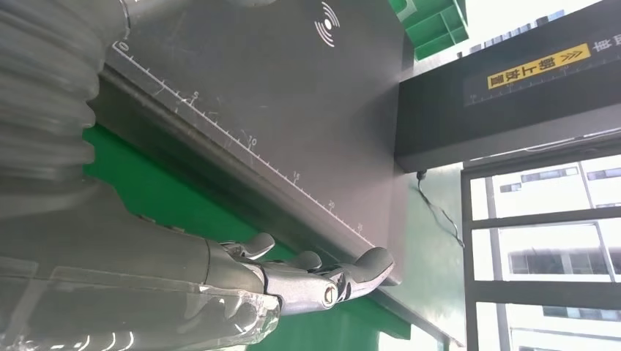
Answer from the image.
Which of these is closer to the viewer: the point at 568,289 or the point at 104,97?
The point at 104,97.
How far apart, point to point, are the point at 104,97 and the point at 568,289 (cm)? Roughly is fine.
~265 centimetres.
